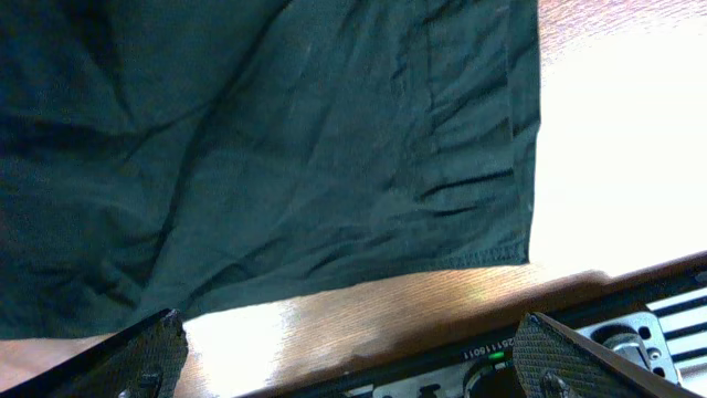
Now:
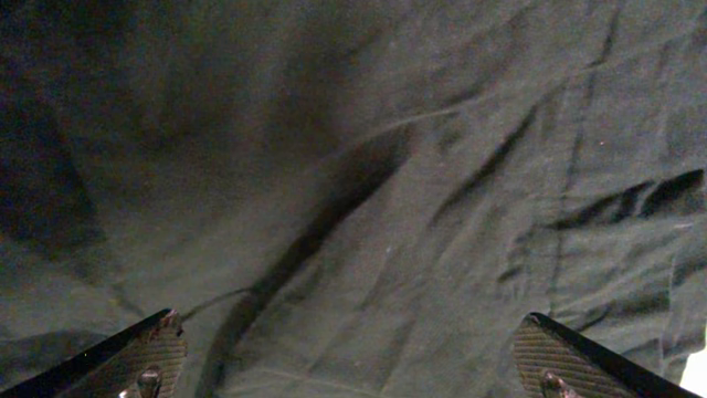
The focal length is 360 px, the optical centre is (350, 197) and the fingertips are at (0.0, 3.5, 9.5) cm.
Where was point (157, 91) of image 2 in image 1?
out of view
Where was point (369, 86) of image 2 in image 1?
out of view
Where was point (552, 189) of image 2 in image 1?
out of view
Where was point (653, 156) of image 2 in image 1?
out of view
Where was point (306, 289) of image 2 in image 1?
[250, 80]
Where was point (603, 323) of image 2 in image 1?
[467, 105]
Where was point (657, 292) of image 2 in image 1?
[500, 74]
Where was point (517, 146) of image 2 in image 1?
out of view
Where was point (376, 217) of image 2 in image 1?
[298, 18]
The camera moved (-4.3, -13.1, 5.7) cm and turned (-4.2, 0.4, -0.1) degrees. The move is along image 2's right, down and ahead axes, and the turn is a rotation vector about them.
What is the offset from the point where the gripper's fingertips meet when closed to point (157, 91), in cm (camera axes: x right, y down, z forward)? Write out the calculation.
Match in image 1: out of view, so can't triangulate
Depth by eye ≈ 14.9 cm
Right of the camera ≈ -8.1 cm
Down from the camera ≈ -4.5 cm
From the fingertips = (right, down, depth) − fingertips = (-8.1, -4.5, 14.9) − (0.0, 3.5, 9.5) = (-8.1, -8.0, 5.4) cm
Between the fingers? no
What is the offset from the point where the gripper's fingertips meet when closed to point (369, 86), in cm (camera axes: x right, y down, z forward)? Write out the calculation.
Match in image 1: out of view, so can't triangulate
Depth by eye ≈ 13.6 cm
Right of the camera = (x − centre x) × depth ÷ focal length = (369 − 350) × 13.6 ÷ 360 = 0.7 cm
Down from the camera = (y − centre y) × depth ÷ focal length = (86 − 197) × 13.6 ÷ 360 = -4.2 cm
From the fingertips = (right, down, depth) − fingertips = (0.7, -4.2, 13.6) − (0.0, 3.5, 9.5) = (0.7, -7.7, 4.1) cm
Between the fingers? no
